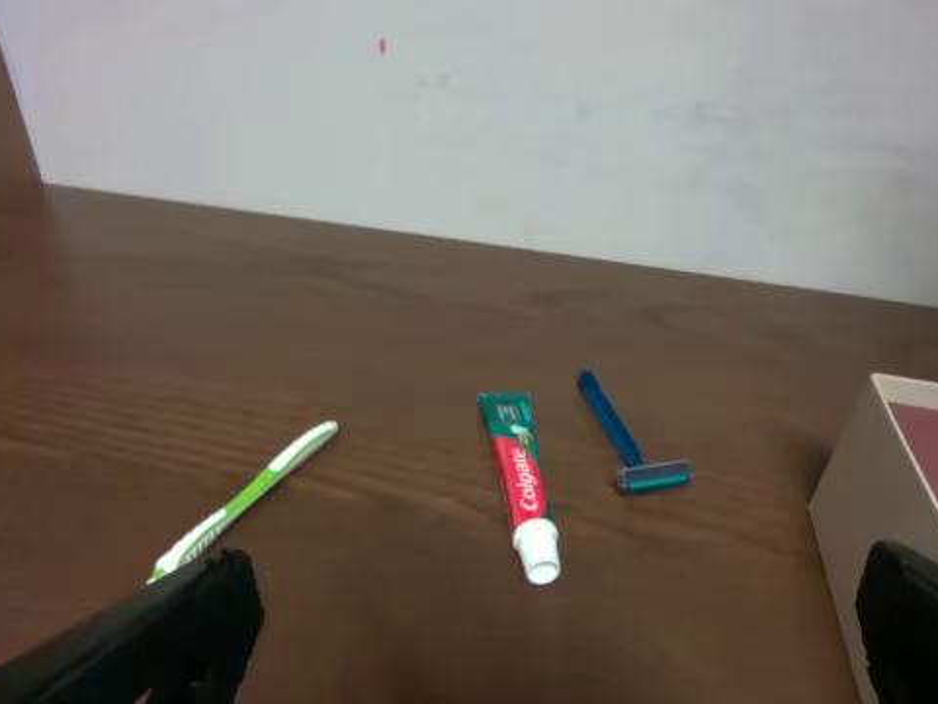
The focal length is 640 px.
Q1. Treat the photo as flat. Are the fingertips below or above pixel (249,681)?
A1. above

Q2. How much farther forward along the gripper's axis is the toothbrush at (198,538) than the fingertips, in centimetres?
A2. 15.1

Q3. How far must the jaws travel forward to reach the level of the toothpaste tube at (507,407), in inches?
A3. 10.4

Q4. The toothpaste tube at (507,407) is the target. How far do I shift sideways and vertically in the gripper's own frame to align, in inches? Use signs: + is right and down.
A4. (-0.9, 5.0)

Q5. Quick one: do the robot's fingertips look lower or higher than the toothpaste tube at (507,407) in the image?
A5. lower

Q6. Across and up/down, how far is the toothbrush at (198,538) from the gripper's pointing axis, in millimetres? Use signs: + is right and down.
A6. (-159, 131)

